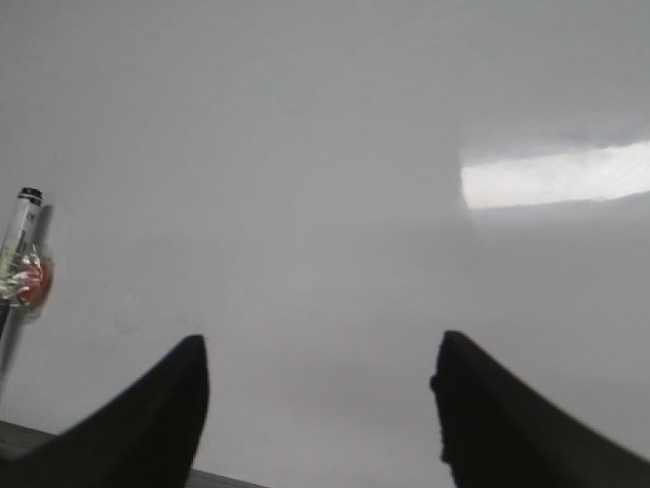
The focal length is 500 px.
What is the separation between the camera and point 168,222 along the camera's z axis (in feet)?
1.11

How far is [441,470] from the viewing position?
235mm

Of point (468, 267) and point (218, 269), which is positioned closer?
point (468, 267)

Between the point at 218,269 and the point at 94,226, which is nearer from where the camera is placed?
the point at 218,269

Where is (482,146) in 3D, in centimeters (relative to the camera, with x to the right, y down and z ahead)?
(8.5, -5.3, 27.2)

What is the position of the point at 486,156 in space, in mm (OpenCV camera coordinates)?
(87, -47, 270)

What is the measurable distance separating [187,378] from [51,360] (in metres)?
0.29

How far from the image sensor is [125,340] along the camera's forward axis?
0.33 meters

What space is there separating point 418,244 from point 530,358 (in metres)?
0.08

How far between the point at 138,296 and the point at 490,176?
0.758 ft

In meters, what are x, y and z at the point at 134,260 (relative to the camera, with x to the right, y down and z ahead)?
(-0.129, 0.011, 0.341)

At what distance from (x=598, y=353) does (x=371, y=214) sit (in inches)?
5.13

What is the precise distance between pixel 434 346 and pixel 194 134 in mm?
218

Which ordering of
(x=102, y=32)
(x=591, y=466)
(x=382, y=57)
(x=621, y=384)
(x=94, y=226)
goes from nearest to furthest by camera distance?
1. (x=591, y=466)
2. (x=621, y=384)
3. (x=382, y=57)
4. (x=94, y=226)
5. (x=102, y=32)

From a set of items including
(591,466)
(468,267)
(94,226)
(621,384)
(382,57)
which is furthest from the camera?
(94,226)

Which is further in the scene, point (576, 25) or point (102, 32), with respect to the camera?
point (102, 32)

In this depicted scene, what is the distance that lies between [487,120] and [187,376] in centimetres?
22.9

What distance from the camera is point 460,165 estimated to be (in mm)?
274

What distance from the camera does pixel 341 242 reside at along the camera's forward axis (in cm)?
28.8

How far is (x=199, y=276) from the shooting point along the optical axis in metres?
0.32

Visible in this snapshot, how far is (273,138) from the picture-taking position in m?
0.33

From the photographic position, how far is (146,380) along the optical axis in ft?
0.29

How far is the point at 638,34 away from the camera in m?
0.26
